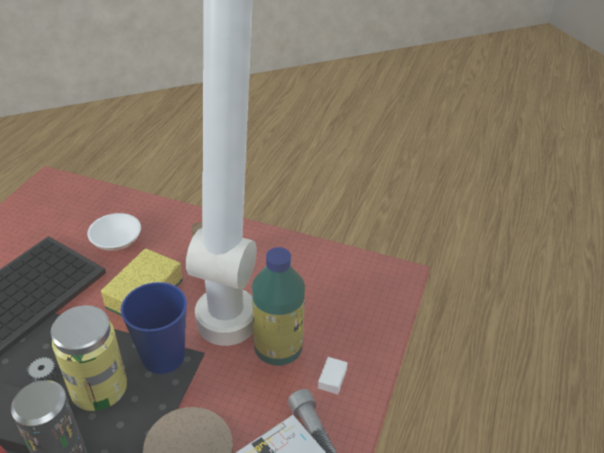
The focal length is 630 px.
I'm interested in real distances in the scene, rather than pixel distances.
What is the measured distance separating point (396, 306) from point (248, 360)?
0.231 m

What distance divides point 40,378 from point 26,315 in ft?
0.391

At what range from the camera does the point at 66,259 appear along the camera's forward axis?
94.1 cm

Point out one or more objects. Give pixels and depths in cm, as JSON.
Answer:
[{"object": "bowl", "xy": [114, 231], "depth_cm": 101.2}, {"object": "bottle", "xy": [278, 309], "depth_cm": 75.4}, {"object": "cup", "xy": [155, 314], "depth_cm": 81.7}, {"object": "jar", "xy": [89, 357], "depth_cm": 69.4}]

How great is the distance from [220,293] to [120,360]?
148 millimetres

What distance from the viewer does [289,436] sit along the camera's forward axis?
0.643m

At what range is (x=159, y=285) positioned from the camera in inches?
31.19

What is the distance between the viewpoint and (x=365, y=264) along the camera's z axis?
3.201 feet

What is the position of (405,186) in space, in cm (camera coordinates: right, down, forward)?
(43.8, -16.9, 268.4)

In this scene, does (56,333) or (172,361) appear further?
(172,361)

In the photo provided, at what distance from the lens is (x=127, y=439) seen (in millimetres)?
735

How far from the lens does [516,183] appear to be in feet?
8.915

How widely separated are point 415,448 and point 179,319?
48.35 inches

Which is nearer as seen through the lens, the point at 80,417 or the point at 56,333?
the point at 56,333

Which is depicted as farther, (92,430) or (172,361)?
(172,361)

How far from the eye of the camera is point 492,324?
2.118 metres

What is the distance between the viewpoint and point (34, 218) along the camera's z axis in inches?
40.80

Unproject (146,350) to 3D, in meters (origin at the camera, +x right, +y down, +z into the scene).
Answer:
(-0.191, 0.152, 0.765)
